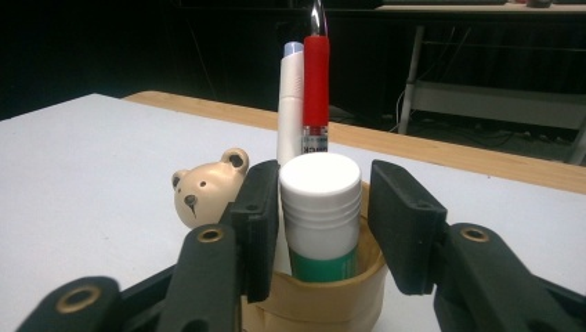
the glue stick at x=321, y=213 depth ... 2.9 in
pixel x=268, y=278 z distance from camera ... 2.7 in
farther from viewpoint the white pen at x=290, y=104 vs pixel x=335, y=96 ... Pixel x=335, y=96
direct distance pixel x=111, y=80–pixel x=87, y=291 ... 52.9 in
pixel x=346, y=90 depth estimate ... 76.8 in
